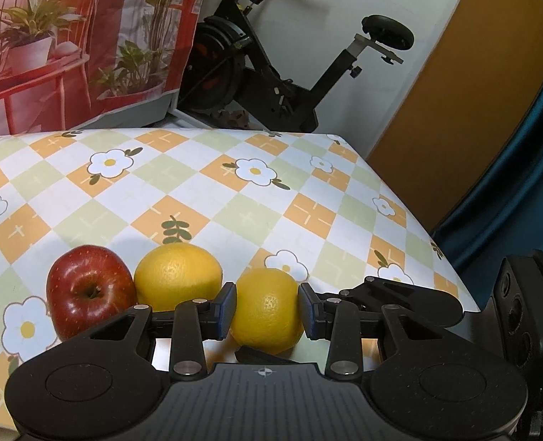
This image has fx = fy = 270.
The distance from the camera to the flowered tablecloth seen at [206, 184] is 29 cm.
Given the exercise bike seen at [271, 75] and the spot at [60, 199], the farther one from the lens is the exercise bike seen at [271, 75].
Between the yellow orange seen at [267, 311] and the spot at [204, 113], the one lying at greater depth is the spot at [204, 113].
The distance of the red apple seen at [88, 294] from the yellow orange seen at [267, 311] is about 10 cm.
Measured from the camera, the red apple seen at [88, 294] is 12 cm away.
